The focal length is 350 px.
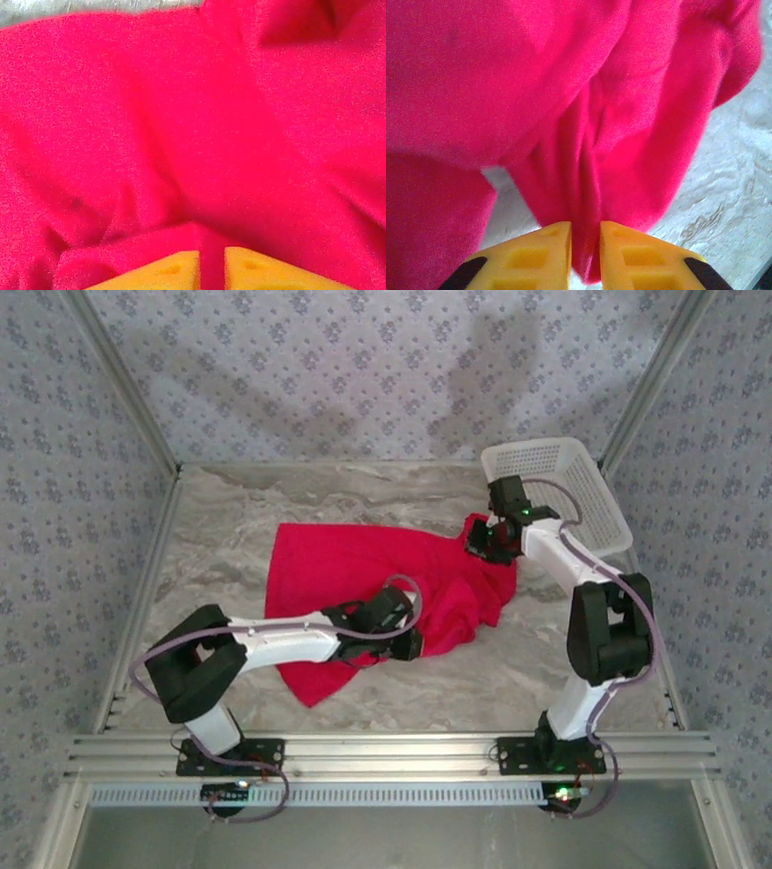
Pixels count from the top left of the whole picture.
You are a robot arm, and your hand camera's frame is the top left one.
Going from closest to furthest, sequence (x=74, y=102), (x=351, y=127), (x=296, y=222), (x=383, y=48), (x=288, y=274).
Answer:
1. (x=288, y=274)
2. (x=383, y=48)
3. (x=351, y=127)
4. (x=296, y=222)
5. (x=74, y=102)

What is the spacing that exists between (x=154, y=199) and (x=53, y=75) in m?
0.104

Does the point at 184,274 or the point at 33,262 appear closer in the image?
the point at 184,274

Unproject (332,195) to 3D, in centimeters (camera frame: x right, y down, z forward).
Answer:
(5.7, 2.0, 13.9)

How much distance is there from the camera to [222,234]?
182 mm

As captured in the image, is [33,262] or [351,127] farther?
[33,262]

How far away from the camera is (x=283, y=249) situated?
0.544 ft

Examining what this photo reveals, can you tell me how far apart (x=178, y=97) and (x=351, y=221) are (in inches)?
4.01

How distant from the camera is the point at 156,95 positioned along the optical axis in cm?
19.0

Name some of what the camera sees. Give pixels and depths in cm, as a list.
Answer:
- red cloth [145, 116]: 19.2 cm

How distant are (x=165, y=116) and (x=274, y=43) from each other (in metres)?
0.088

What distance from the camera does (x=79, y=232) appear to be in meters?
0.223

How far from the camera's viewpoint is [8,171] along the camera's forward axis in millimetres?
235

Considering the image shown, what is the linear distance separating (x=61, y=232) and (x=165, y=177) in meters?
0.087

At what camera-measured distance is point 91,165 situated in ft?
0.717

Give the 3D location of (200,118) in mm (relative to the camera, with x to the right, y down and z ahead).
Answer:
(4, -14, 179)

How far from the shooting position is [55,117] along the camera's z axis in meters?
0.226

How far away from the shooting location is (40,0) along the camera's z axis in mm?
226
